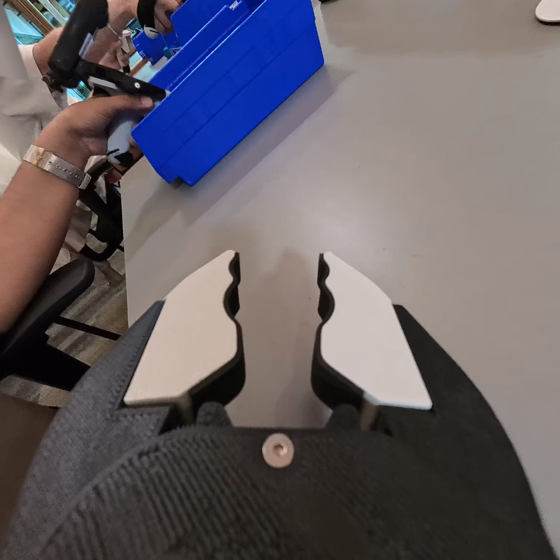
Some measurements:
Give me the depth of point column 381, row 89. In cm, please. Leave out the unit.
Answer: 27.2
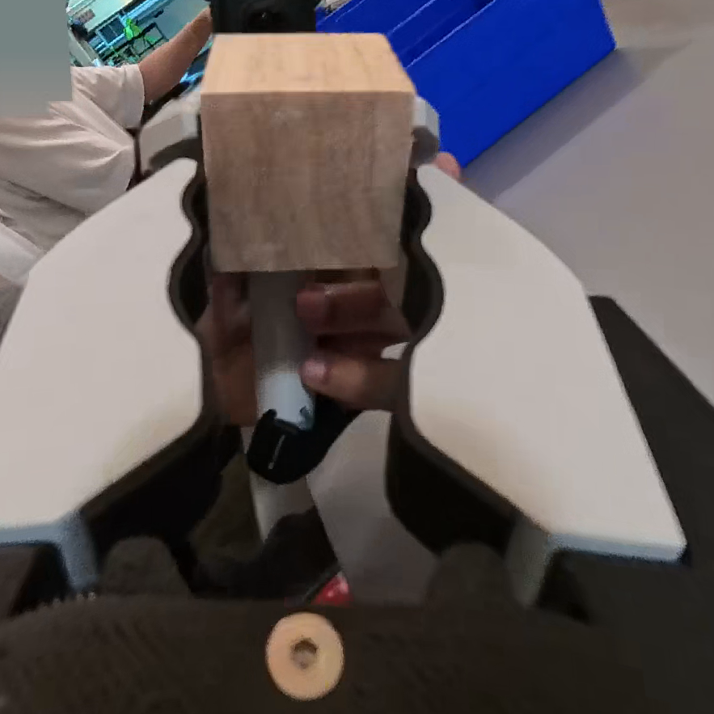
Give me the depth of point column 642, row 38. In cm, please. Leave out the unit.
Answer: 52.6
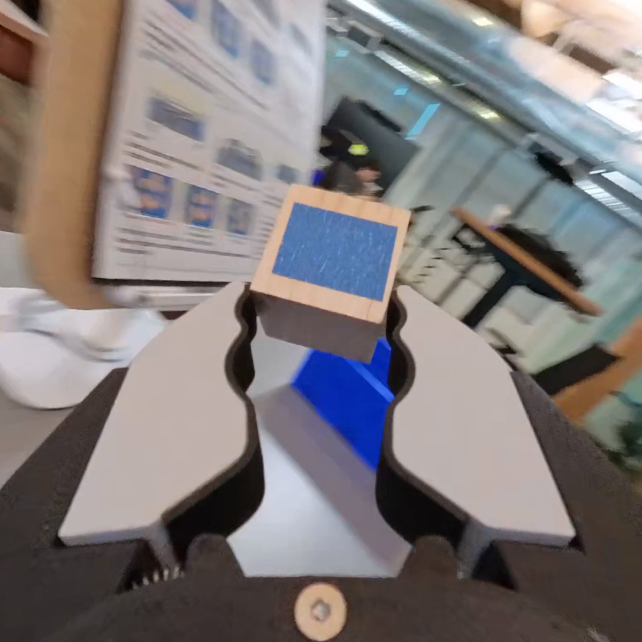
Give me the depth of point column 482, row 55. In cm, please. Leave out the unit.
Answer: 473.3
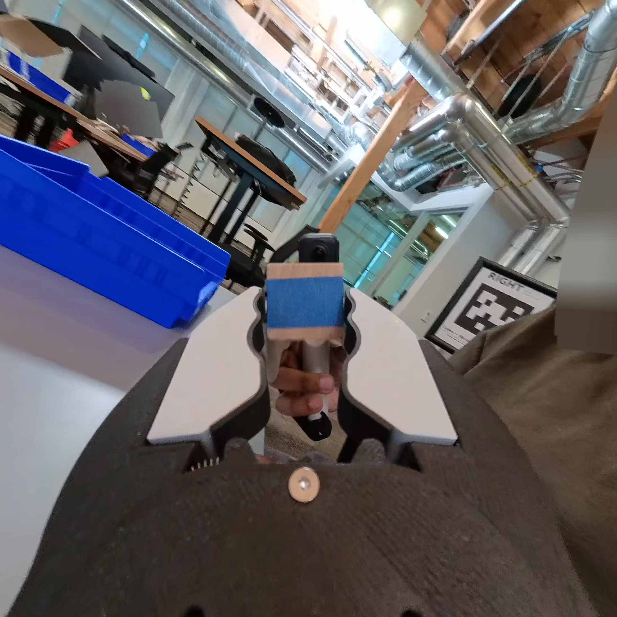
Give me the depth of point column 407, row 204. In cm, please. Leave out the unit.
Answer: 430.3
